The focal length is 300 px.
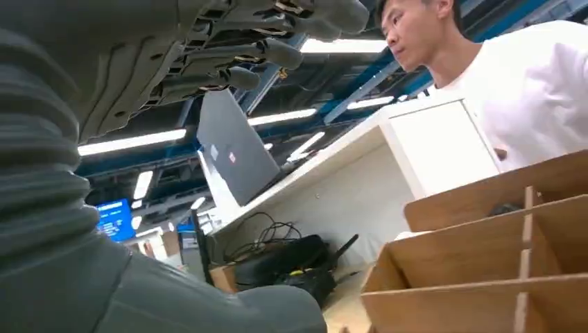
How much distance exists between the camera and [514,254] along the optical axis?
0.15 metres

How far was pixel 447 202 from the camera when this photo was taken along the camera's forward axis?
0.21 meters

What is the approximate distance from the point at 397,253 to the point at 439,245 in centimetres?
3.4

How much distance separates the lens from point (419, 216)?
22.8 centimetres

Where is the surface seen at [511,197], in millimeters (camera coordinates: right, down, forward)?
(125, 15, 176)

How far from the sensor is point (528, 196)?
16.0 centimetres

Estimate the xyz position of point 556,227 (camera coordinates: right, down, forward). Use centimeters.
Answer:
(12.1, 2.6, 14.0)

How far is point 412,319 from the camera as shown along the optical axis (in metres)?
0.16

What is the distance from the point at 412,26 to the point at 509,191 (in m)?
0.59

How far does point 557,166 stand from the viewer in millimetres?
158

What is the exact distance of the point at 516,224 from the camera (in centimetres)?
15.2

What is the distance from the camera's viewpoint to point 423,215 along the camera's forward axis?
22.5 centimetres

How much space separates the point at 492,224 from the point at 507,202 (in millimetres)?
28

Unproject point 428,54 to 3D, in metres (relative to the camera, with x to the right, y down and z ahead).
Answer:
(0.293, -0.269, 0.682)

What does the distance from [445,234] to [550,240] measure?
1.99 inches

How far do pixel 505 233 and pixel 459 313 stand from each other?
0.05 metres

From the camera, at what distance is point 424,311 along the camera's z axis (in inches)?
6.06

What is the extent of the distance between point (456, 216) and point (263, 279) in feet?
1.85
